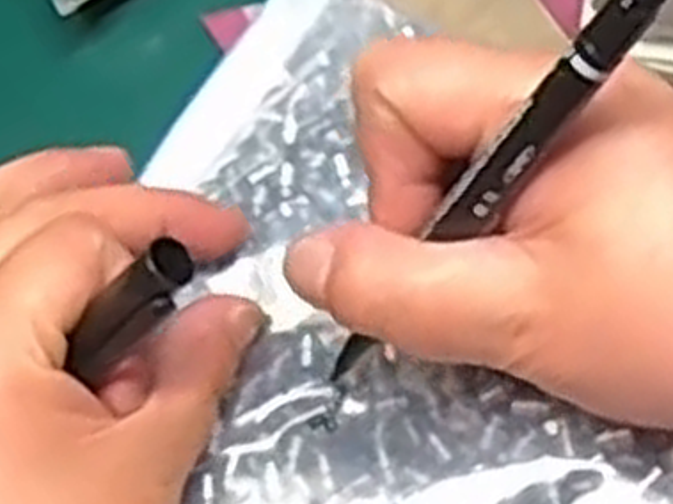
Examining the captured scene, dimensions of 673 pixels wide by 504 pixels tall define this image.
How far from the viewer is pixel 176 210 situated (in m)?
0.33

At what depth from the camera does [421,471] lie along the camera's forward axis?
312 mm

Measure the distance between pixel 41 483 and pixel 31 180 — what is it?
84mm

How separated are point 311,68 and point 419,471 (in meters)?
0.12

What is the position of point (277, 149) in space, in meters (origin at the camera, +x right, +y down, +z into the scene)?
(-0.015, -0.026, 0.358)

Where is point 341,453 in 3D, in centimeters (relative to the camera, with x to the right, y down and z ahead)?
(0.1, 4.5, 31.9)

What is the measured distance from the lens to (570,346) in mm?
266

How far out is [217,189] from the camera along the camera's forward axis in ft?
1.16

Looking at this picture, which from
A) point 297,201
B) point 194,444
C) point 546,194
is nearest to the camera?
point 546,194

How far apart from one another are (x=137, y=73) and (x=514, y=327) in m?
0.20

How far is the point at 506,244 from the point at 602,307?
0.076 ft

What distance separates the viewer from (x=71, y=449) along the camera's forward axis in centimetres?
28.3

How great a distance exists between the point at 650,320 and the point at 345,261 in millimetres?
61

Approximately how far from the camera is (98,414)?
0.29 m

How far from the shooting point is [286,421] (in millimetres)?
326

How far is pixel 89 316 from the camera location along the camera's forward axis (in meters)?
0.29

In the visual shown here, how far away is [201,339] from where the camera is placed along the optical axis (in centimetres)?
31.7

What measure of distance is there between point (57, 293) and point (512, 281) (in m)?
0.09

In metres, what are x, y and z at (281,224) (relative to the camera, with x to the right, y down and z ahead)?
(-0.013, -0.007, 0.345)

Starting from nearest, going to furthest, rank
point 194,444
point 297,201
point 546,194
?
point 546,194 < point 194,444 < point 297,201

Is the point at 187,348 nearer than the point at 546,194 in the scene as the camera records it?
No

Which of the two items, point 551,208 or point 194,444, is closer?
point 551,208

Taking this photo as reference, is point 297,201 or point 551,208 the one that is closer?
point 551,208
